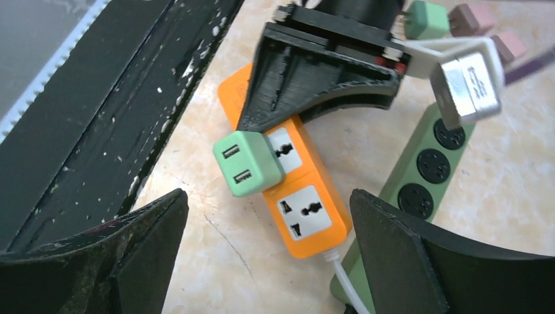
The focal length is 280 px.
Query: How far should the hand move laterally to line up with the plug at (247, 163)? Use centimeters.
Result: Left: 1.5 centimeters.
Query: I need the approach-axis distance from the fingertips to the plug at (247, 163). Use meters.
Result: Roughly 0.036 meters.
